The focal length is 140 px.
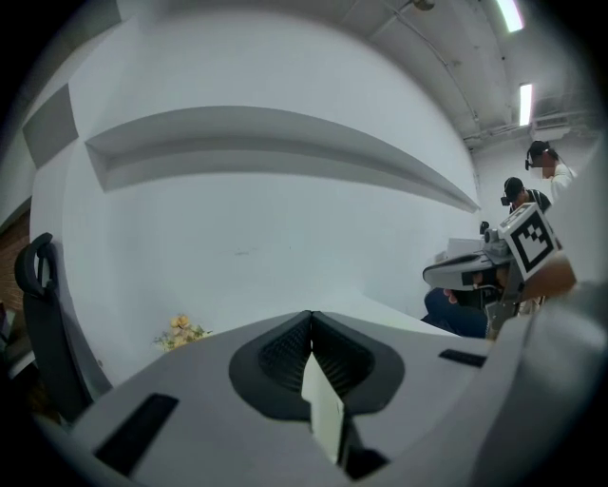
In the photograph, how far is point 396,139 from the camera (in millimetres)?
531

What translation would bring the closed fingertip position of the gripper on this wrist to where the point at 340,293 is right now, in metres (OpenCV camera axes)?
(0.150, 0.174, 0.515)

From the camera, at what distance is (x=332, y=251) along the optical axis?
0.600m

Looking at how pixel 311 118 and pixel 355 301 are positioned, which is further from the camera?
pixel 355 301

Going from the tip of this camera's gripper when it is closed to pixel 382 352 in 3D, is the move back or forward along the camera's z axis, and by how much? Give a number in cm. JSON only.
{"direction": "back", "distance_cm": 5.7}

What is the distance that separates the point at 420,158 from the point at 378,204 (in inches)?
15.89

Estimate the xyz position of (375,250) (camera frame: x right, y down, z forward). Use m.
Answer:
(0.362, 0.037, 0.701)

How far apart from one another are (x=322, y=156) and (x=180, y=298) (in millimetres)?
780

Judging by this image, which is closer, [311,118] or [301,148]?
[311,118]

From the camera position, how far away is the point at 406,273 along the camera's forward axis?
0.831 m

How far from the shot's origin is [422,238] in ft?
2.970

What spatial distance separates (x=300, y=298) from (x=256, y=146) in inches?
24.16

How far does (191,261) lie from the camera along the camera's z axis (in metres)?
0.400

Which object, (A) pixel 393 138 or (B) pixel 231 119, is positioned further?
(A) pixel 393 138

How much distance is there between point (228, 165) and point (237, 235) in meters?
0.253

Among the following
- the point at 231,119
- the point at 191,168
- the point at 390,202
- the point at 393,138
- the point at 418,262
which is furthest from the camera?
the point at 418,262

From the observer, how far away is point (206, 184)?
0.408 meters

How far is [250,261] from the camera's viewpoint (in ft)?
1.562

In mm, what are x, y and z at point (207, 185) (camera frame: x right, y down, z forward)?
(-332, -198, 409)

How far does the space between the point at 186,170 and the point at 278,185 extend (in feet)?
1.102

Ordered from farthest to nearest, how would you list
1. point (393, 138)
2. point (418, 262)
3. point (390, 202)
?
point (418, 262)
point (390, 202)
point (393, 138)

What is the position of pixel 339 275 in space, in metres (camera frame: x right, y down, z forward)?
(0.149, 0.141, 0.618)

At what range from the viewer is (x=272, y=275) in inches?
19.96

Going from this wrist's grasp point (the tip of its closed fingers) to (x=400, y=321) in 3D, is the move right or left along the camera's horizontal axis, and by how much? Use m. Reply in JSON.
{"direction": "right", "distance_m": 0.332}

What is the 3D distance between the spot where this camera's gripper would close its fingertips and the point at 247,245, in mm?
419

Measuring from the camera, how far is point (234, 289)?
457mm

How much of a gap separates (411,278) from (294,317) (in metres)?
1.096
